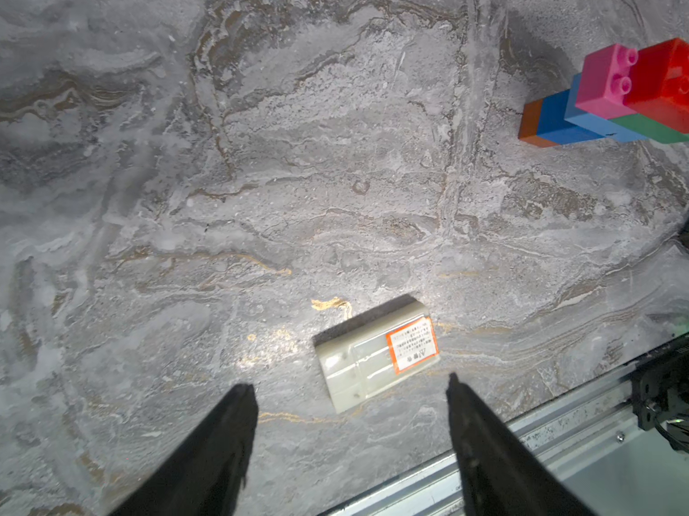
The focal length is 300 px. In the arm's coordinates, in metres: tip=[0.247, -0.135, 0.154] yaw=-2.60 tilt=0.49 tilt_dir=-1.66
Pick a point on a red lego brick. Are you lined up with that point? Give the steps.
Red lego brick: at (685, 89)
Spot straight below the gripper: (296, 287)
Offset right in the image ~ 0.213 m
Offset up in the image ~ 0.122 m
Image right, in the arm's axes = (cos(yaw), sin(yaw)) = (cos(-2.60), sin(-2.60)) = (-0.857, -0.516)
Image up, in the arm's axes = (-sin(yaw), cos(yaw)) = (0.516, -0.857)
Move = offset right * image right + offset up * image up = 0.213 * (-0.857, -0.516) + 0.122 * (0.516, -0.857) = (-0.120, -0.214) m
Target = tip + move = (0.247, -0.135) + (-0.120, -0.214) = (0.127, -0.349) m
Distance to move = sqrt((-0.120)**2 + (-0.214)**2) = 0.245 m
Lined up (within 0.02 m)? 0.245 >= 0.02, so no
